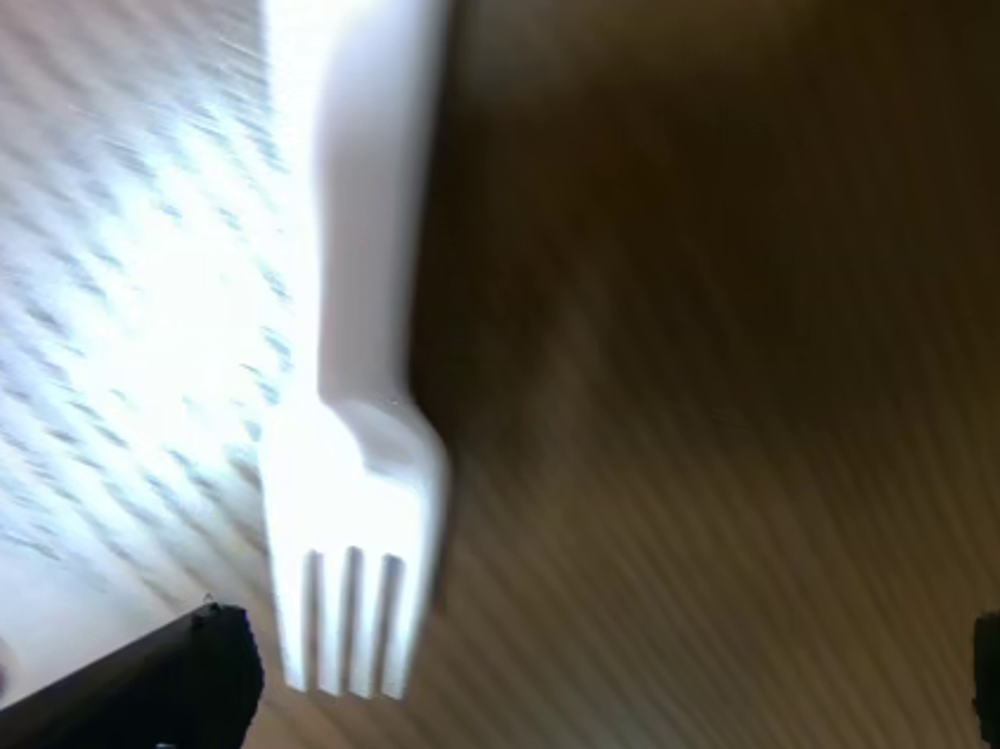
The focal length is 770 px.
Aiming the tool tip at the white fork at pixel <353, 1> without moving forward requires 28 mm to the left and 72 mm up.
The forward offset of the white fork at pixel <353, 1> from the gripper's fingertips along the approach axis is 27 mm.
